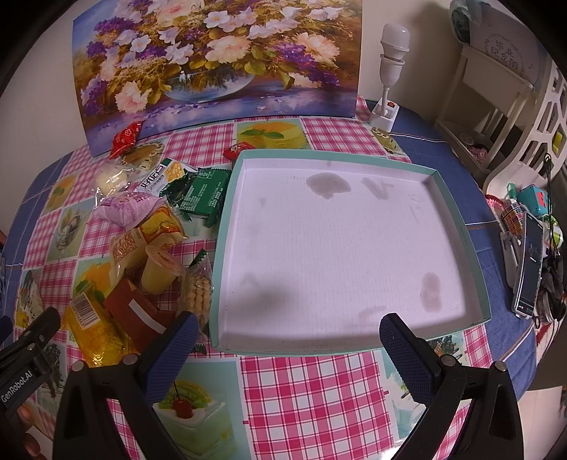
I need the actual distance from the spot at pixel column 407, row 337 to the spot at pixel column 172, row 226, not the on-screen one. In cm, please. 22 cm.
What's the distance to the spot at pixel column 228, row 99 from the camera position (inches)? 13 in.
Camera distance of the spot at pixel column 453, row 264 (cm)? 22 cm.
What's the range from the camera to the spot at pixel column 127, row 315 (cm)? 16 cm.
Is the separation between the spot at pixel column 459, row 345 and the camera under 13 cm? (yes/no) No.
